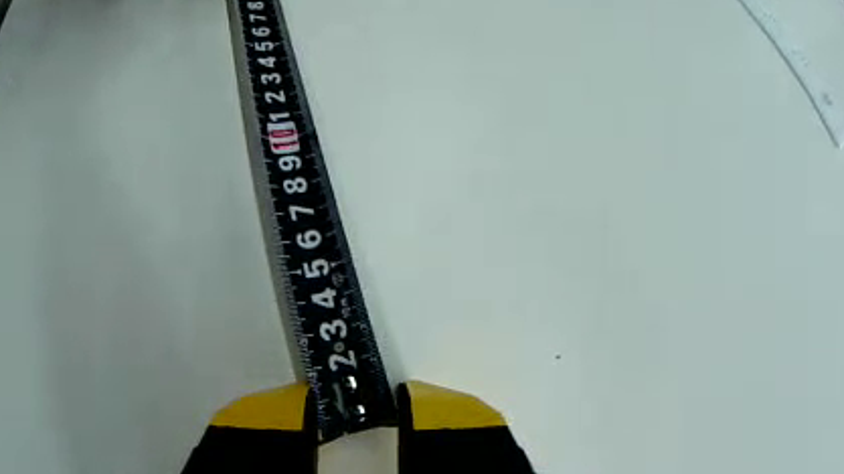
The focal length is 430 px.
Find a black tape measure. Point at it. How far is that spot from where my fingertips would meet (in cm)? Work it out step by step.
Where the fingertips would meet: at (373, 380), depth: about 12.5 cm
Black tape measure: at (320, 296), depth: about 12.3 cm
Forward = object depth - fingertip depth = 12.3 - 12.5 = -0.2 cm
Right of the fingertips: about -1.6 cm
Down from the fingertips: about -2.9 cm
Straight-line distance = sqrt(forward^2 + right^2 + down^2) = sqrt((-0.2)^2 + (-1.6)^2 + (-2.9)^2) = 3.3 cm
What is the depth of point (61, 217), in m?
0.150
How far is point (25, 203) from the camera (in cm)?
15.3
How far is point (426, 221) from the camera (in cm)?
15.1
